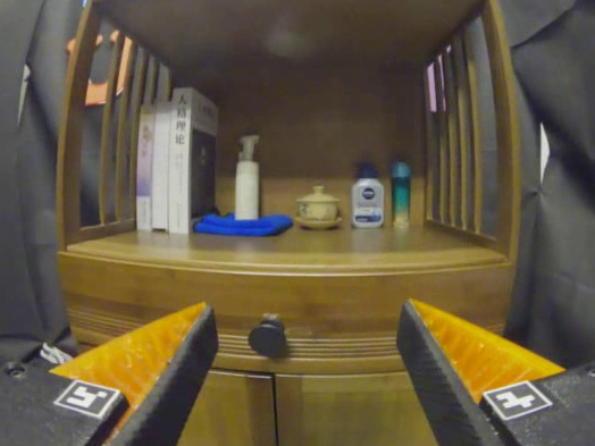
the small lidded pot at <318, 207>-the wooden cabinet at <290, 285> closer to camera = wooden cabinet
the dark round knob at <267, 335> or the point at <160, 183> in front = dark round knob at <267, 335>
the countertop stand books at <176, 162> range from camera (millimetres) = 575
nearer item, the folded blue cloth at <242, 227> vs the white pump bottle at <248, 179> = folded blue cloth
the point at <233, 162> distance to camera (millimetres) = 734
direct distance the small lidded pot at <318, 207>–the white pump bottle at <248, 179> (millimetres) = 149
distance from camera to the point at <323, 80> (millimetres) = 702
